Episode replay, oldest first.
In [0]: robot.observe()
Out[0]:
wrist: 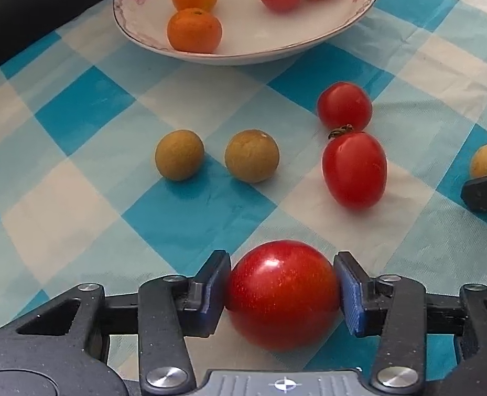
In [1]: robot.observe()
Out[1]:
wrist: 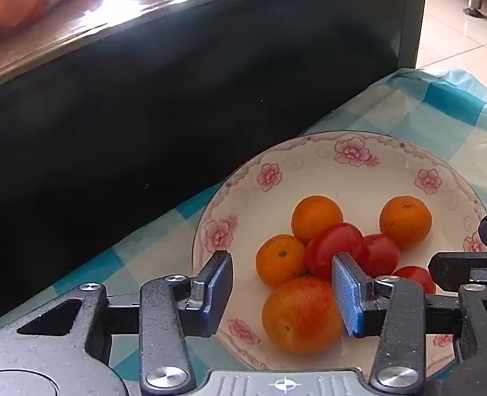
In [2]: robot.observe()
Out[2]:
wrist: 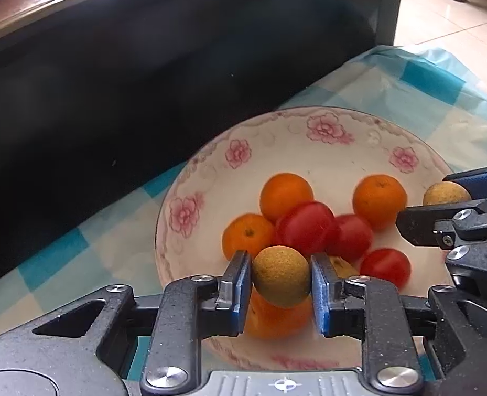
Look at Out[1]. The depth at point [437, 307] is 90 millimeters.
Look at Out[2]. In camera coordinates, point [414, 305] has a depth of 95 millimeters.
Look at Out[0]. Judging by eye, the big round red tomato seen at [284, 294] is 120 millimeters from the camera.
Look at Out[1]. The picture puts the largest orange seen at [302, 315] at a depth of 184 millimeters.
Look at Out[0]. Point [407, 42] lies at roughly 229 millimeters from the camera.
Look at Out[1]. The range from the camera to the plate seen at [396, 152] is 258 millimeters.
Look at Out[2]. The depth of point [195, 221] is 240 millimeters.
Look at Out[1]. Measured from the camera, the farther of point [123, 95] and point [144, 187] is point [144, 187].
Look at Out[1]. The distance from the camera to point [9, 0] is 201 millimeters.
